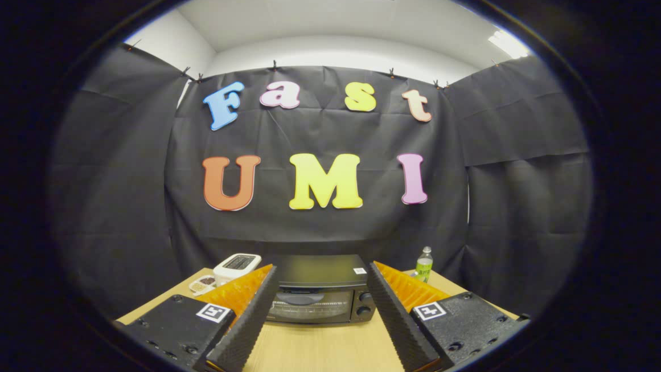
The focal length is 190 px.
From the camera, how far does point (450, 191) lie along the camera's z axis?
97.4 cm

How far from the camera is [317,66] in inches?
44.81

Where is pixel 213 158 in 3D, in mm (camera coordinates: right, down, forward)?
(-625, -180, 857)

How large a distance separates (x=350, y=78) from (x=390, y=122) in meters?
0.494

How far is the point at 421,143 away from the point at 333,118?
56.3 cm

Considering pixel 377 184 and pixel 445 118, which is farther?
pixel 445 118

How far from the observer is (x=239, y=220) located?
80.4 centimetres

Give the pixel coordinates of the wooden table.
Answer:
(324, 348)

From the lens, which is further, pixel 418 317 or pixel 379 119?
pixel 379 119

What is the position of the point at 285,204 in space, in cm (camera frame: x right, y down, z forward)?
(-21.2, 9.8, 86.0)

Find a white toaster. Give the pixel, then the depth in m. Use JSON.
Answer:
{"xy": [237, 264], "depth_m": 0.530}

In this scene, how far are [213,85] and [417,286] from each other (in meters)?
1.590

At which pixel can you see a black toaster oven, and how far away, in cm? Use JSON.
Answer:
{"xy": [318, 292], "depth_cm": 35.9}

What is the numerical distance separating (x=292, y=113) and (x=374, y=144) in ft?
1.695

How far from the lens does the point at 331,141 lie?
997 millimetres

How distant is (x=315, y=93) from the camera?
1064mm

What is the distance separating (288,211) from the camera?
85.1 cm

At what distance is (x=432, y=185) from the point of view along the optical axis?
0.980m

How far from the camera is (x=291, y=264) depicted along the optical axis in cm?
49.5

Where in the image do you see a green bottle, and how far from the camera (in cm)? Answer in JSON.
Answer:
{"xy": [424, 264], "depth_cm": 54.2}

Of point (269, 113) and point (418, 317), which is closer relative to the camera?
point (418, 317)
